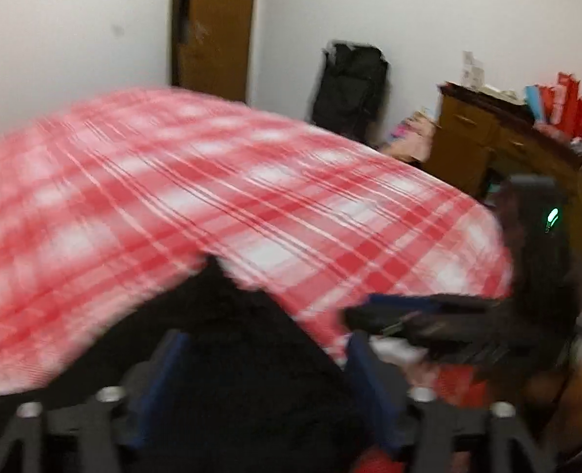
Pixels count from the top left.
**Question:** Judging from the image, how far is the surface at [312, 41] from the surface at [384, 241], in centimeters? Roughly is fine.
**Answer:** 244 cm

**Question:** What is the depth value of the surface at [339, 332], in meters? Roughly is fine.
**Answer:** 0.26 m

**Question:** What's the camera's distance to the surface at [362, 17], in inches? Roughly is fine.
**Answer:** 70 in

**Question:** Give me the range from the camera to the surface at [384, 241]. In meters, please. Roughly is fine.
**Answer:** 0.39 m

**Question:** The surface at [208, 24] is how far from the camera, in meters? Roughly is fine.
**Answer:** 1.90 m

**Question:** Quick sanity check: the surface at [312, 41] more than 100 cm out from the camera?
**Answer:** yes

